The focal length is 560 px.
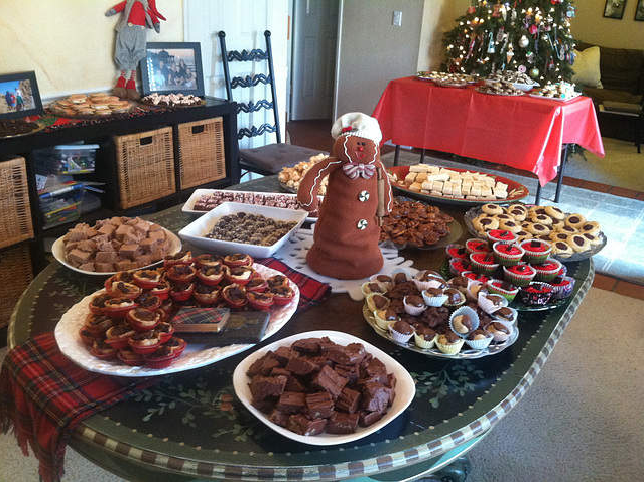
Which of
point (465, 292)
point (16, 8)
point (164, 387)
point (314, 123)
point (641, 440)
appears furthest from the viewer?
point (314, 123)

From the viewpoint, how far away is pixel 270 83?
11.8 ft

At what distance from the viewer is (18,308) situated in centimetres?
119

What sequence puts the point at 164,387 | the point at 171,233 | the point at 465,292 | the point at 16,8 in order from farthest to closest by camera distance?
the point at 16,8 > the point at 171,233 > the point at 465,292 > the point at 164,387

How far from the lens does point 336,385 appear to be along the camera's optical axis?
0.88 meters

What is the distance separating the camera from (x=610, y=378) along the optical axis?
7.15 feet

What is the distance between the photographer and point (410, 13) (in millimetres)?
5091

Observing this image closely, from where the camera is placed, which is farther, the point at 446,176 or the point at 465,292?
the point at 446,176

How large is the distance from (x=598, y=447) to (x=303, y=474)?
1.43 m

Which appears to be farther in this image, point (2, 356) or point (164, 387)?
point (2, 356)

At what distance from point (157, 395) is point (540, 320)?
0.83 m

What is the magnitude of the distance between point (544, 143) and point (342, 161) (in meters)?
2.58

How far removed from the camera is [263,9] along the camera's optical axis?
3.51 m

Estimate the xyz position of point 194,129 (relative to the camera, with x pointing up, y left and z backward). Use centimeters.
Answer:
(59, 67, -291)

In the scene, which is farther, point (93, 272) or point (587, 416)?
point (587, 416)

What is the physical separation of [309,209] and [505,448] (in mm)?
1068

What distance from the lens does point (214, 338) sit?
3.32 feet

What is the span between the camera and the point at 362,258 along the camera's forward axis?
1.35 m

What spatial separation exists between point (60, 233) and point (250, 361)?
5.56 ft

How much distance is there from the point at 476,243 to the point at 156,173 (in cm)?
183

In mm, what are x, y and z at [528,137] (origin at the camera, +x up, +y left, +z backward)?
(654, -1302, -3507)

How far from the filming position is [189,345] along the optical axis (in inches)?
40.5

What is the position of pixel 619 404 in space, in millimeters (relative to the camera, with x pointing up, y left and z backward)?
(-601, -1095, -2050)
